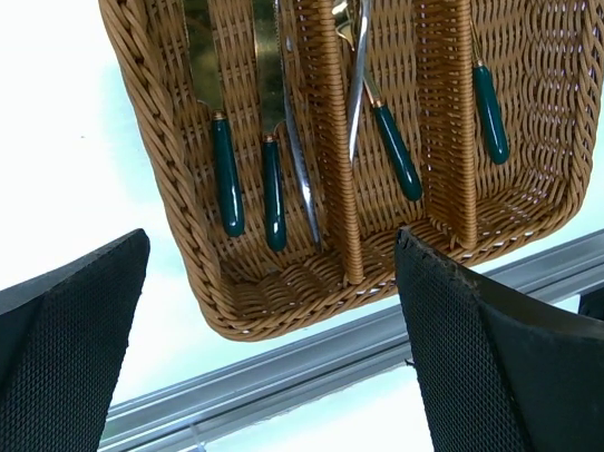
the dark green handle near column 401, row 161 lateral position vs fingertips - 3 inches to the right.
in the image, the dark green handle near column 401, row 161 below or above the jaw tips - Above.
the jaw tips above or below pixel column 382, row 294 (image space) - Above.
